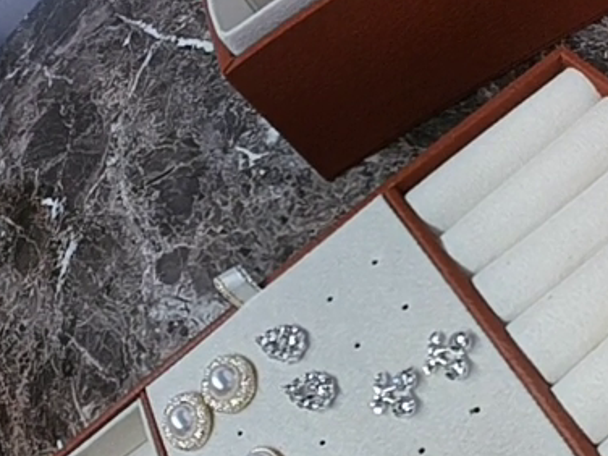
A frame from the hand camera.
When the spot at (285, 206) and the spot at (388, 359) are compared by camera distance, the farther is the spot at (285, 206).
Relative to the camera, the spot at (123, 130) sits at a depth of 275 millimeters.
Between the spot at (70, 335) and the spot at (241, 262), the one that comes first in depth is the spot at (241, 262).
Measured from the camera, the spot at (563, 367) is 97 millimeters away.
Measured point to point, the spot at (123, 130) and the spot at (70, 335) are 108 millimeters apart.
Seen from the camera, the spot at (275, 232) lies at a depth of 185 millimeters.
